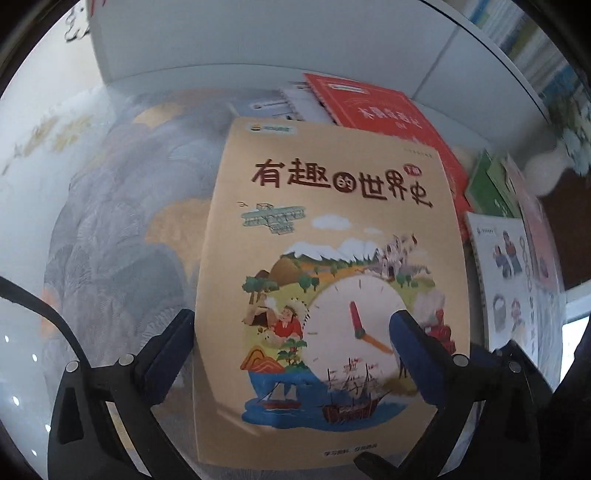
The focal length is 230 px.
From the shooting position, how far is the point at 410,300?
0.12m

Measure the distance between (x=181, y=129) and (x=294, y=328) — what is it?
176mm

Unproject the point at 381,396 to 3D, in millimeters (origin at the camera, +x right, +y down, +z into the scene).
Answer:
(46, 79, 92)

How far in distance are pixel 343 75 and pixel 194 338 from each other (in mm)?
350

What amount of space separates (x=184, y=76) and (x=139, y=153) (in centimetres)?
14.9

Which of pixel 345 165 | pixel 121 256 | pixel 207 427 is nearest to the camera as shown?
pixel 207 427

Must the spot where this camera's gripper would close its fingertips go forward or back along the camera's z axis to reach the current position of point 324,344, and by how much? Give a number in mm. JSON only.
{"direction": "back", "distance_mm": 28}

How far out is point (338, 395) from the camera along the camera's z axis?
92mm

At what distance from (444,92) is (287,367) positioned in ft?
1.43

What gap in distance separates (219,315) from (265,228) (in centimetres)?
5.2

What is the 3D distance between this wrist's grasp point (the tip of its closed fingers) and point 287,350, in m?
0.04

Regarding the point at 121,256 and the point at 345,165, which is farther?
the point at 345,165

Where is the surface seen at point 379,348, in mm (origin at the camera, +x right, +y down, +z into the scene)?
(45, 53, 103)

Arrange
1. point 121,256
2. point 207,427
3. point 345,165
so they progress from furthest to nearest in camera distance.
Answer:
point 345,165 > point 121,256 > point 207,427

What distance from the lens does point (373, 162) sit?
0.507 feet

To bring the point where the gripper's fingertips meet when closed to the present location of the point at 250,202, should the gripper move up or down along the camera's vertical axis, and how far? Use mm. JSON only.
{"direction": "up", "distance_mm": 60}

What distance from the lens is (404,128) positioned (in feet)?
0.67

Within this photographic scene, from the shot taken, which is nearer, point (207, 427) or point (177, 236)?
point (207, 427)

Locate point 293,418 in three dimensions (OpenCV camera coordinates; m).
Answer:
(0.000, 0.083, 0.086)

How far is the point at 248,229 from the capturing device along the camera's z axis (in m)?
0.12

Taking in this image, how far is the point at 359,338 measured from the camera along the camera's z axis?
0.10 m

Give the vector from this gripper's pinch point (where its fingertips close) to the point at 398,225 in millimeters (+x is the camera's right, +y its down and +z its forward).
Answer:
(68, -47, 5)

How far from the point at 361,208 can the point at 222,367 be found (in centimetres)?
11.9

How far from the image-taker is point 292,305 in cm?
10.9

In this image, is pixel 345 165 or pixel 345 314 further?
pixel 345 165

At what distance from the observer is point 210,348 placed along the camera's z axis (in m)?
0.10

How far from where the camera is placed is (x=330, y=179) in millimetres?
143
